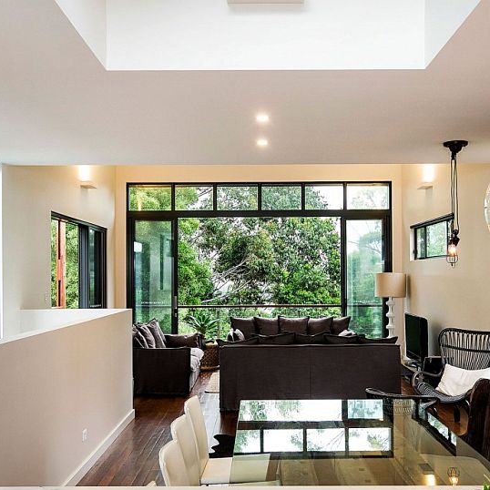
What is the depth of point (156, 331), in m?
7.727
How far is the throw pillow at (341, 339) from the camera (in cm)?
594.9
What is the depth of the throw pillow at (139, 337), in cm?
685.9
